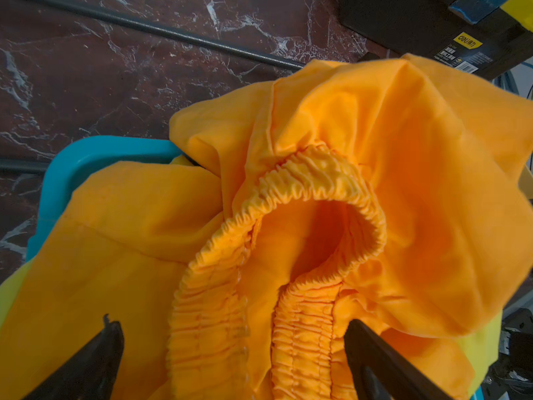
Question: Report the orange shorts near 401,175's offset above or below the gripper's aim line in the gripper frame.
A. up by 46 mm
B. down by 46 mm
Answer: A

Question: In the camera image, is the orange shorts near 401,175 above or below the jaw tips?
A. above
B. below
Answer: A

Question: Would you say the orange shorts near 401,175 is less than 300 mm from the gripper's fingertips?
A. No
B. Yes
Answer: B

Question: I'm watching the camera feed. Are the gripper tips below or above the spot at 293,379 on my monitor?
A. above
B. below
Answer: A

